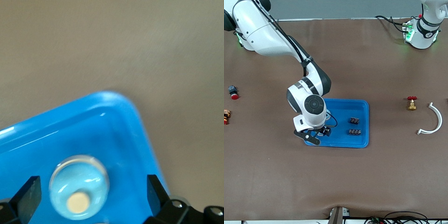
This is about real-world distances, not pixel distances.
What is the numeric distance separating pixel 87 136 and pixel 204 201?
0.583ft

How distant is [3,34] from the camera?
0.622 ft

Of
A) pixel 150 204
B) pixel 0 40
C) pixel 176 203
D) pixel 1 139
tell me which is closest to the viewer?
pixel 176 203

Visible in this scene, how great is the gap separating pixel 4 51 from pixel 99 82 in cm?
10.9

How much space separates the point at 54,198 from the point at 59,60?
14.5 centimetres

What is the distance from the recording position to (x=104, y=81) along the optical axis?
0.208 m

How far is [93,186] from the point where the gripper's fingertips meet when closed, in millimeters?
17

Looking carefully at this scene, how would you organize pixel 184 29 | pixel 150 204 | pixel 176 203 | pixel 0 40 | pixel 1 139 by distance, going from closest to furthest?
pixel 176 203 < pixel 150 204 < pixel 1 139 < pixel 0 40 < pixel 184 29

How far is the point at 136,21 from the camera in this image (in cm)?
20.8

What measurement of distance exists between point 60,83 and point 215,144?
0.207 m

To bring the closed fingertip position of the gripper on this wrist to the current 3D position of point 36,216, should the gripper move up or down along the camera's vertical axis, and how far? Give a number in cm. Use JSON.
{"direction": "down", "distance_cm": 6.1}

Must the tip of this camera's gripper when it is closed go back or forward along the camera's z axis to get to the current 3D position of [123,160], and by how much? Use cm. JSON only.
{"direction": "forward", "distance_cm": 5.0}

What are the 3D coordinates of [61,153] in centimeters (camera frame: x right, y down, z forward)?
(-5.8, 4.7, 20.4)

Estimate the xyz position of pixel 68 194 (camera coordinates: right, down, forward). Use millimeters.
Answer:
(-41, 78, 168)

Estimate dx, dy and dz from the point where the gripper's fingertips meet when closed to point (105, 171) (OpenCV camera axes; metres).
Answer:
(0.009, 0.006, 0.039)

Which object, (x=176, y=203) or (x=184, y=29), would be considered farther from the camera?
(x=184, y=29)

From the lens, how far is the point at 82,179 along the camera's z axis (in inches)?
6.80

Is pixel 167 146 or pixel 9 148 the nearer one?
pixel 9 148

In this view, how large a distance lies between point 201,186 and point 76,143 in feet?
0.560

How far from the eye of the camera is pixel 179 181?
231 mm

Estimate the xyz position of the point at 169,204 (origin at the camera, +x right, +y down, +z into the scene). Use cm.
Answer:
(3.4, 5.4, 10.6)

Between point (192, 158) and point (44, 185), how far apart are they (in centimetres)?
18.4

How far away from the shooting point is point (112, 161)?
21.2cm

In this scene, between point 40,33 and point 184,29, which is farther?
point 184,29

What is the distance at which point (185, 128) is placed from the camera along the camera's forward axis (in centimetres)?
22.6

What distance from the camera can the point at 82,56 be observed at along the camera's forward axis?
0.203m

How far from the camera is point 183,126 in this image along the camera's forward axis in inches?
8.88
